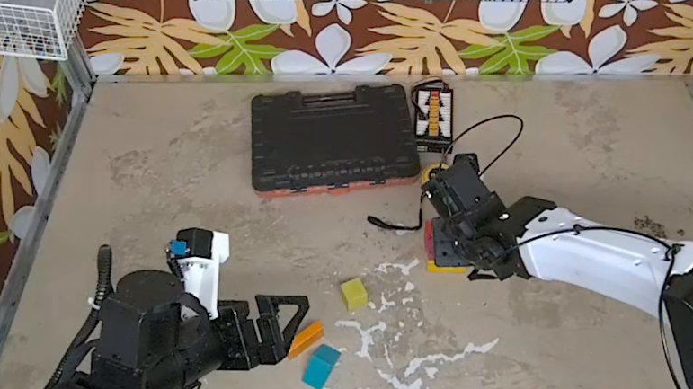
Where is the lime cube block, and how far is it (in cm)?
(355, 291), 93.2 cm
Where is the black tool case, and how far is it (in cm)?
(359, 138), 110.1 cm
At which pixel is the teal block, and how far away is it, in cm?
(323, 359), 87.3 cm
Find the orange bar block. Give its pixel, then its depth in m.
(308, 337), 0.891 m
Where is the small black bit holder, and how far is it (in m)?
(432, 101), 1.176 m
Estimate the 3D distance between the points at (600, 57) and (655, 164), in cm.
24.0
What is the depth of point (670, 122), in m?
1.169
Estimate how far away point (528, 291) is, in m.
0.963
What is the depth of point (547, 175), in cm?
108.9
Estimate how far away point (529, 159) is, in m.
1.113
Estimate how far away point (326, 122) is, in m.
1.118
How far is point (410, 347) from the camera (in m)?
0.911
